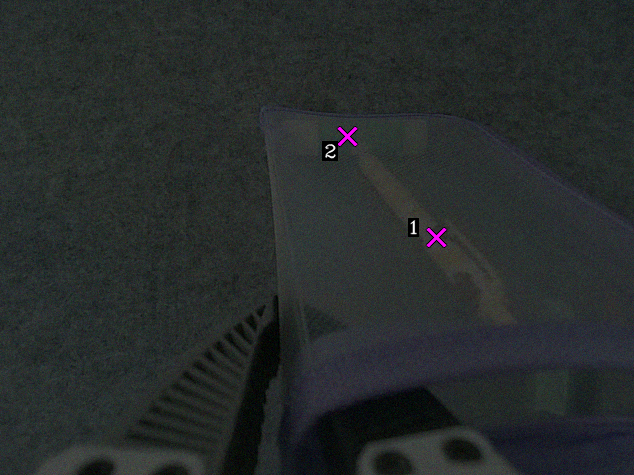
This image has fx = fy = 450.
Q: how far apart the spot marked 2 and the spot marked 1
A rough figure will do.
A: 8 centimeters
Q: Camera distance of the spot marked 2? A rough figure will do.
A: 26 centimeters
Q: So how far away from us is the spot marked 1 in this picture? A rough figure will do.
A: 23 centimeters
